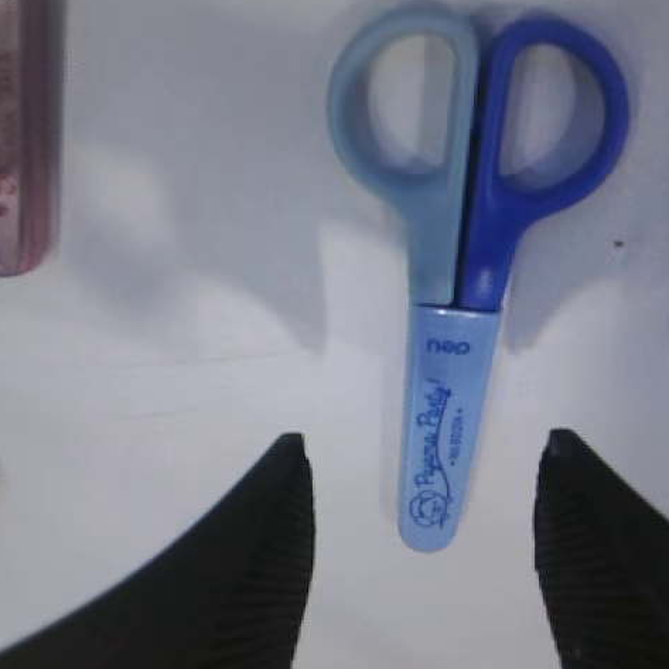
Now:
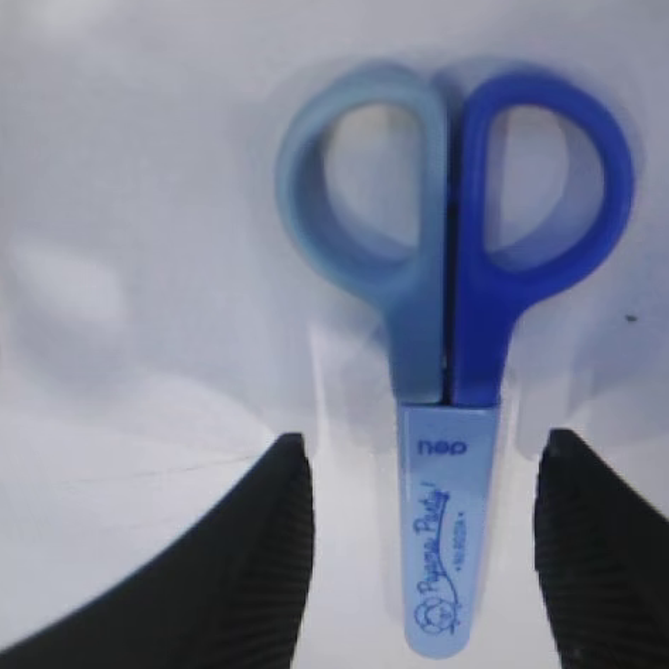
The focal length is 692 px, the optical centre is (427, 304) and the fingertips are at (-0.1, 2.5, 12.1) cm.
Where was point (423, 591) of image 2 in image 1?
[419, 484]
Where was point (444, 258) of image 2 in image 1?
[465, 175]
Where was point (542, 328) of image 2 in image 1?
[545, 247]
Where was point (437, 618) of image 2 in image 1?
[430, 511]
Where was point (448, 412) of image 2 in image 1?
[456, 314]
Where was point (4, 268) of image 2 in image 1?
[75, 179]
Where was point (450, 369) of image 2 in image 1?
[461, 276]
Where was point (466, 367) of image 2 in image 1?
[475, 274]
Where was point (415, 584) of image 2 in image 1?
[412, 477]
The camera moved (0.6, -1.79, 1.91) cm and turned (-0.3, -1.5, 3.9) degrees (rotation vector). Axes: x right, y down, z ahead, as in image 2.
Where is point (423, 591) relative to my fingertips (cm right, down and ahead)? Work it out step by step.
Match in image 1: (419, 484)
Lens distortion: small
Corrected for the turn = (419, 484) rotated by (0.3, 1.5, -3.9) degrees = (449, 480)
Parallax in y = 480 − 591 = -111 px
Pixels from centre = 480 − 304 = 176 px
Depth = (focal length × move down − pixels from centre × move ahead) ÷ parallax = (692 × (-1.79) − 176 × 1.91) ÷ (-111) = (-1238.68 − 336.16) ÷ (-111) = -1574.84 ÷ (-111) = 14.2 cm
Right of the camera = (x − centre x) × depth ÷ focal length = (423 − 427) × 14.2 ÷ 692 = -0.1 cm
Down from the camera = (y − centre y) × depth ÷ focal length = (591 − 304) × 14.2 ÷ 692 = 5.9 cm
Offset = (right, down, depth) − fingertips = (-0.1, 5.9, 14.2) − (-0.1, 2.5, 12.1) = (0.0, 3.4, 2.1) cm
Between the fingers? no
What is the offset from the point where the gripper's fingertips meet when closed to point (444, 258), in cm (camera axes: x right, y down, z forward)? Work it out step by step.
Match in image 1: (465, 175)
Lens distortion: small
Corrected for the turn = (465, 175) rotated by (0.3, 1.5, -3.9) degrees = (474, 168)
Parallax in y = 168 − 258 = -90 px
Pixels from centre = 168 − 304 = -136 px
Depth = (focal length × move down − pixels from centre × move ahead) ÷ parallax = (692 × (-1.79) − (-136) × 1.91) ÷ (-90) = (-1238.68 − (-259.76)) ÷ (-90) = -978.92 ÷ (-90) = 10.9 cm
Right of the camera = (x − centre x) × depth ÷ focal length = (444 − 427) × 10.9 ÷ 692 = 0.3 cm
Down from the camera = (y − centre y) × depth ÷ focal length = (258 − 304) × 10.9 ÷ 692 = -0.7 cm
Offset = (right, down, depth) − fingertips = (0.3, -0.7, 10.9) − (-0.1, 2.5, 12.1) = (0.4, -3.2, -1.2) cm
Between the fingers? no
